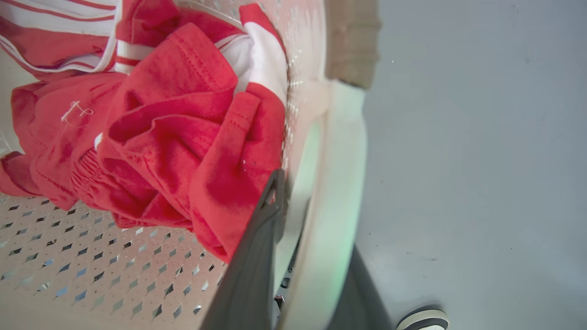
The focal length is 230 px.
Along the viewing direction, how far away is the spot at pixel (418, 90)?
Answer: About 26.8 cm.
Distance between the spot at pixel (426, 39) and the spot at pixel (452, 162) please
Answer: About 16.3 cm.
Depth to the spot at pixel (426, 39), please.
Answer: About 24.7 cm.
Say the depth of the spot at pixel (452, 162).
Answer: About 30.1 cm.
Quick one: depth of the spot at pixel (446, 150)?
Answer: About 29.5 cm.
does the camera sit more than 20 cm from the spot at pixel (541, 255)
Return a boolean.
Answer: True
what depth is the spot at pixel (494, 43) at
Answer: About 24.5 cm.
